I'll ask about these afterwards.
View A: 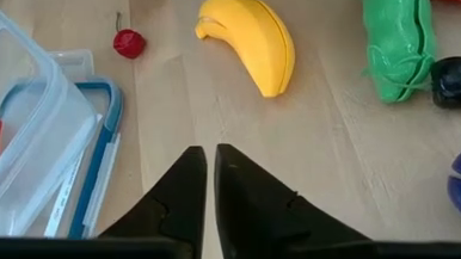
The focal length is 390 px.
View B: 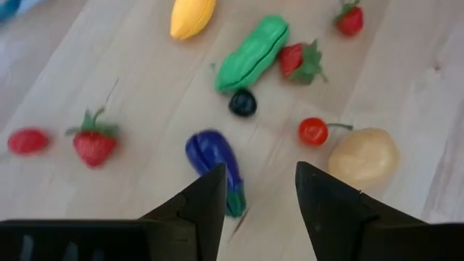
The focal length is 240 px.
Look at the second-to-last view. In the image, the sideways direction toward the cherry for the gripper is left.
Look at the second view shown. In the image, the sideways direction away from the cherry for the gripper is left.
